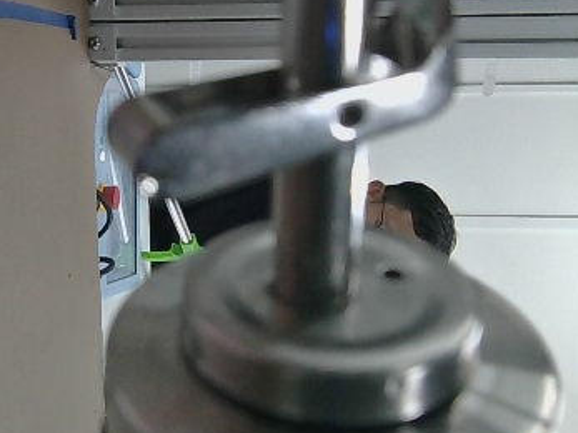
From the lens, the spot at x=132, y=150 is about 119 millimeters away.
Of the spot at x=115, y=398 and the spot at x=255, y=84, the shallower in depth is the spot at x=255, y=84.
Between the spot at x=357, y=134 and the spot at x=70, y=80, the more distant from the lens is the spot at x=70, y=80.
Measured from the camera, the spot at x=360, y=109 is 144 millimeters away.
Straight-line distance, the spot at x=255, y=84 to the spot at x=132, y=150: 27 millimeters.
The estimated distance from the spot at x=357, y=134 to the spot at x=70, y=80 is 447 millimeters.
